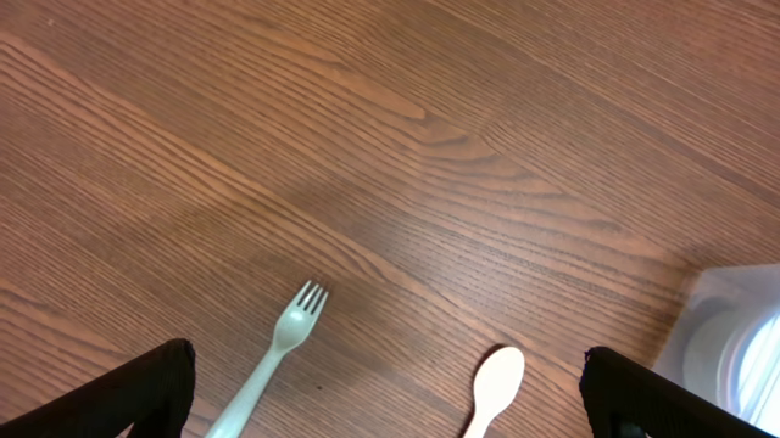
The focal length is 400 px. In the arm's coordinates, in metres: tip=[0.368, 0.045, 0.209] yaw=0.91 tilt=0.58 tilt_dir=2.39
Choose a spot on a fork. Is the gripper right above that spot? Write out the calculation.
Fork: pixel (299, 316)
Where the gripper would land: (372, 296)
Offset right in the image ≈ -0.055 m
Offset up in the image ≈ -0.015 m
Image right, in the arm's axes = (cos(yaw), sin(yaw)) = (cos(0.91), sin(0.91)) = (0.614, 0.790)
Image up, in the arm's axes = (-sin(yaw), cos(yaw)) = (-0.790, 0.614)
Move = offset right · image right + offset up · image up = -0.055 · (0.614, 0.790) + (-0.015) · (-0.790, 0.614) = (-0.022, -0.053) m
Goal = tip + move = (0.368, 0.045) + (-0.022, -0.053) = (0.346, -0.008) m
Distance to move = √((-0.022)² + (-0.053)²) = 0.057 m
Lined up (within 0.02 m)? 0.057 ≥ 0.02, so no
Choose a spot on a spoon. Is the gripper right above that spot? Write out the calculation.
Spoon: pixel (500, 372)
Where the gripper would land: (372, 296)
Offset right in the image ≈ 0.099 m
Offset up in the image ≈ -0.057 m
Image right, in the arm's axes = (cos(yaw), sin(yaw)) = (cos(0.91), sin(0.91)) = (0.614, 0.790)
Image up, in the arm's axes = (-sin(yaw), cos(yaw)) = (-0.790, 0.614)
Move = offset right · image right + offset up · image up = 0.099 · (0.614, 0.790) + (-0.057) · (-0.790, 0.614) = (0.106, 0.043) m
Goal = tip + move = (0.368, 0.045) + (0.106, 0.043) = (0.474, 0.088) m
Distance to move = √(0.106² + 0.043²) = 0.114 m
Lined up (within 0.02 m)? 0.114 ≥ 0.02, so no
